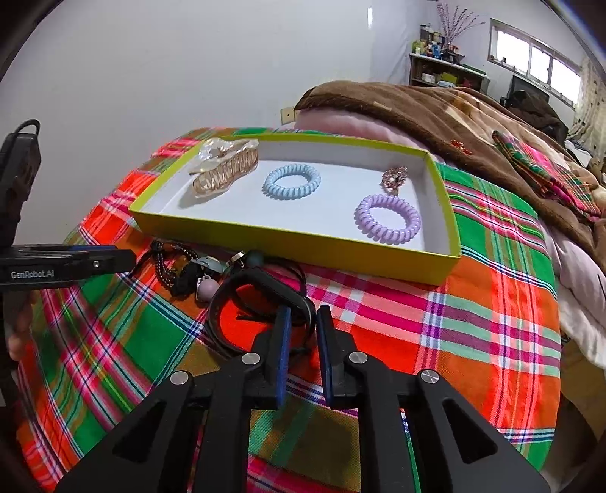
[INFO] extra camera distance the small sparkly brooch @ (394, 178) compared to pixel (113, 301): 7.1 cm
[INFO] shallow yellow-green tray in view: Yes
